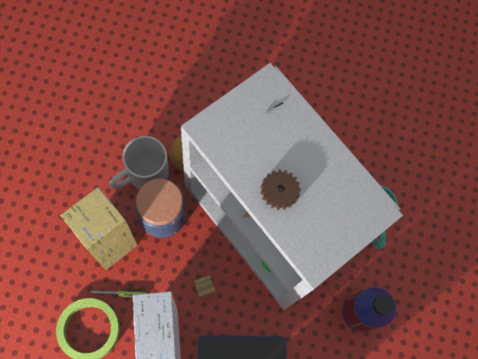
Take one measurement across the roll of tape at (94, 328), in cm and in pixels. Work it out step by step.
True span: about 10.1 cm
Opposite edges: (57, 328), (119, 328)
Span in pixels = 119 - 57 = 62 px
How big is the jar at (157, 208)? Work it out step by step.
True span: about 8.1 cm
Opposite edges: (135, 208), (185, 208)
Span in pixels = 185 - 135 = 50 px
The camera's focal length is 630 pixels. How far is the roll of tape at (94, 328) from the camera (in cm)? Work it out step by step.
Depth = focal length * true span / span in pixels = 630 * 10.1 / 62 = 102.6 cm
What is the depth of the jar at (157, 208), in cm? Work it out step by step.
Depth = focal length * true span / span in pixels = 630 * 8.1 / 50 = 102.1 cm
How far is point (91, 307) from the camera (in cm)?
106.0
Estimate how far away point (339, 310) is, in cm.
108.5
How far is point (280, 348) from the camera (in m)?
1.052
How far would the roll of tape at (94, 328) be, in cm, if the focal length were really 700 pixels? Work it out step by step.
Depth = focal length * true span / span in pixels = 700 * 10.1 / 62 = 114.0 cm
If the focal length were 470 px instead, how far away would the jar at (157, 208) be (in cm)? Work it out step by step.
Depth = focal length * true span / span in pixels = 470 * 8.1 / 50 = 76.1 cm
